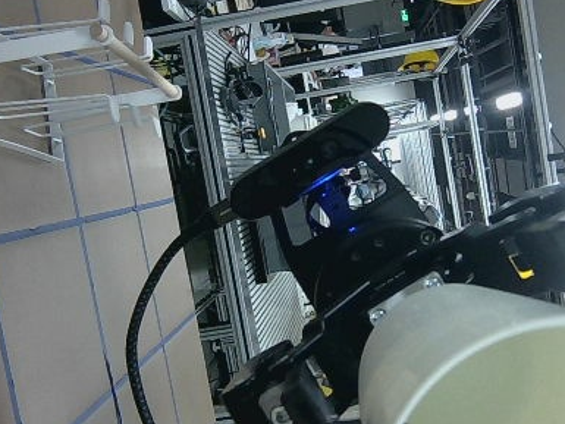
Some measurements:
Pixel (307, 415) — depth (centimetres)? I'd say 22.8 centimetres.
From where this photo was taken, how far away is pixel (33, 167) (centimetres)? 84.4 centimetres from the camera.
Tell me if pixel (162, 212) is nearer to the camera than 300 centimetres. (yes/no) yes
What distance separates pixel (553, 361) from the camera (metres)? The camera is 0.195 metres from pixel (553, 361).
